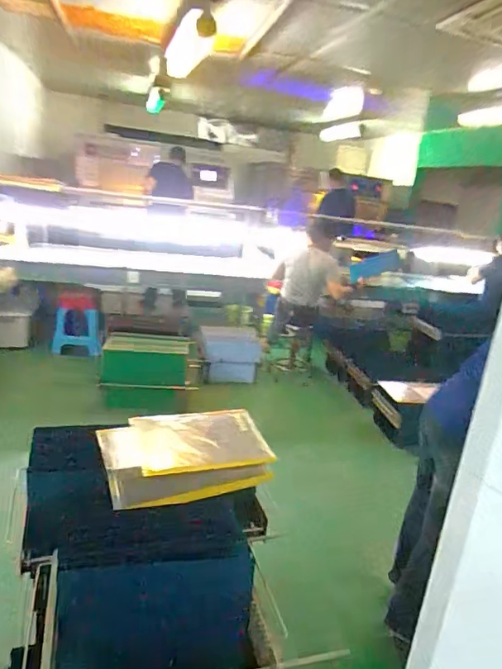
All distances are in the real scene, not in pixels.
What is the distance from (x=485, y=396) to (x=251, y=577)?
0.69 m

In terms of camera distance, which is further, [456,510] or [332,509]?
[332,509]

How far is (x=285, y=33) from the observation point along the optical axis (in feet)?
8.36

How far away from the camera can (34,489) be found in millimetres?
1370

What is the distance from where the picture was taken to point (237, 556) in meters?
1.17

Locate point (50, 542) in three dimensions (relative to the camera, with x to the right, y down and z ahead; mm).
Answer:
(-515, 538, 1265)

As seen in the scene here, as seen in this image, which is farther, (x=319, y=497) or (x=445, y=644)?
(x=319, y=497)

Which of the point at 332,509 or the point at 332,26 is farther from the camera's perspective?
the point at 332,509

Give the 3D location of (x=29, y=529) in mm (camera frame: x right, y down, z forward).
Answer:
(-576, 508, 1281)

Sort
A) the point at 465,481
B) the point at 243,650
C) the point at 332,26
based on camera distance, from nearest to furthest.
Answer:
the point at 465,481, the point at 243,650, the point at 332,26

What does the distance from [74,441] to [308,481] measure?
5.541 ft

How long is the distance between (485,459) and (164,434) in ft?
3.25

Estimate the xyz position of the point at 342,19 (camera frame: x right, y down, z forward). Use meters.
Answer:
(0.409, -1.396, 2.174)

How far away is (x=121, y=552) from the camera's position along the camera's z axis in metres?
1.26

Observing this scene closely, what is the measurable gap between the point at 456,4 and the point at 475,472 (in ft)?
6.07

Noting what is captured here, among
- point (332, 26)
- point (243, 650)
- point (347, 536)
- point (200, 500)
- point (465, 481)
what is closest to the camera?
point (465, 481)

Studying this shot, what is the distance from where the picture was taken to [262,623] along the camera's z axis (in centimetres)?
106.9

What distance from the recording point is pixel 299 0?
2.05 meters

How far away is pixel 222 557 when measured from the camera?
1.17 meters

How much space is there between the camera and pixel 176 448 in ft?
4.86

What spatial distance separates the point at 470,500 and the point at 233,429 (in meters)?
0.91

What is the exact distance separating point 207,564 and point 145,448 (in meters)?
0.42

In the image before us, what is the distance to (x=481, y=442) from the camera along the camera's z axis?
0.82 m
